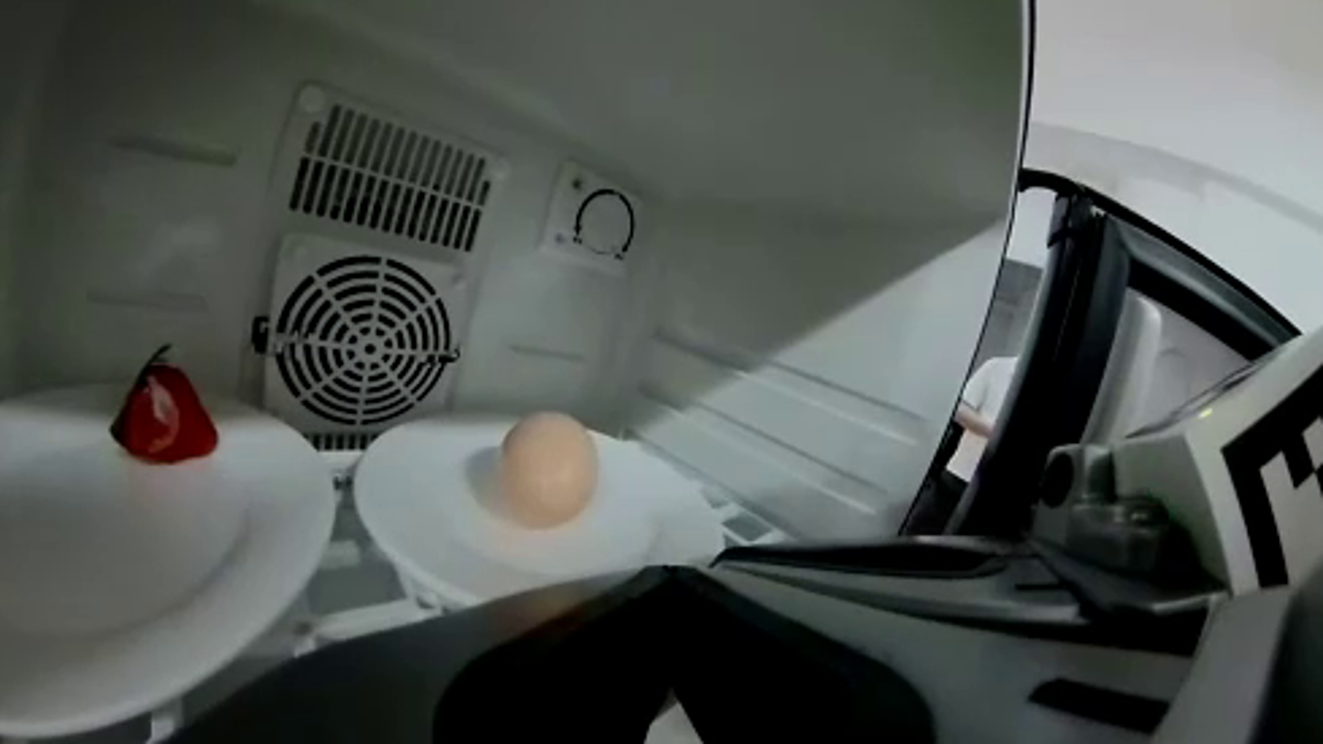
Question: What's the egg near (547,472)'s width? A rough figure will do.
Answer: 0.04 m or so.

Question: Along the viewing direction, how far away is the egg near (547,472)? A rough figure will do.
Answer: Around 0.14 m.

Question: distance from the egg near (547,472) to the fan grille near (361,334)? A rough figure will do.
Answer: That's roughly 0.11 m.

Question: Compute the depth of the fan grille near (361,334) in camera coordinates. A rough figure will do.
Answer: I'd say 0.15 m.

